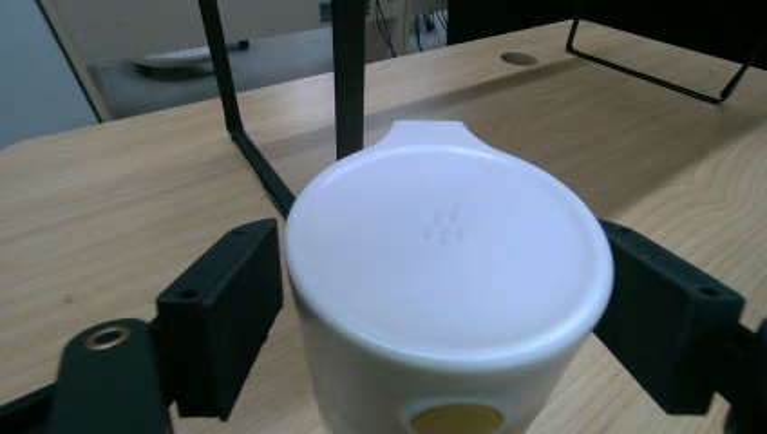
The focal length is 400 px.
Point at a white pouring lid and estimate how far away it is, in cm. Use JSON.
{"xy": [449, 255], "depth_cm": 6.8}
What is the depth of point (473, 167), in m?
0.086
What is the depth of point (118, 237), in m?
0.288
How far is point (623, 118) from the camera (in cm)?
44.0
